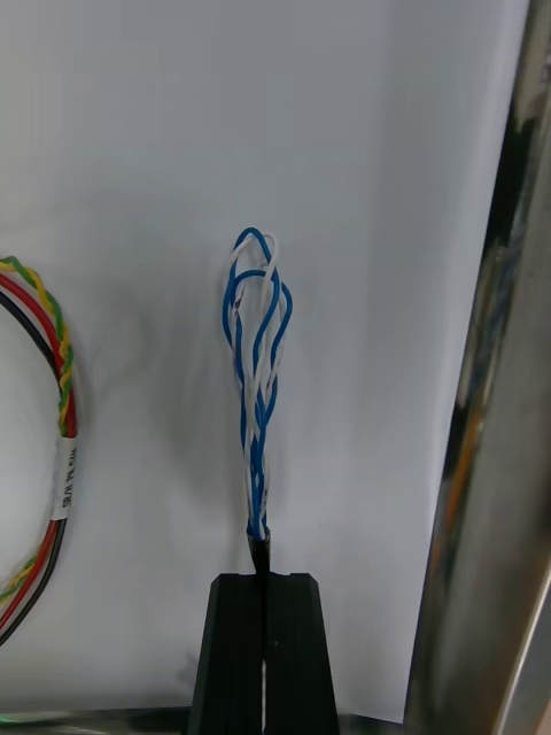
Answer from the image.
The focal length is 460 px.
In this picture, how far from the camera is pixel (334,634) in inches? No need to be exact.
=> around 5 inches
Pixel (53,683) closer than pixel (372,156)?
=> no
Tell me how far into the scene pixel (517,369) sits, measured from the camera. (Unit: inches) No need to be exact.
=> around 4 inches
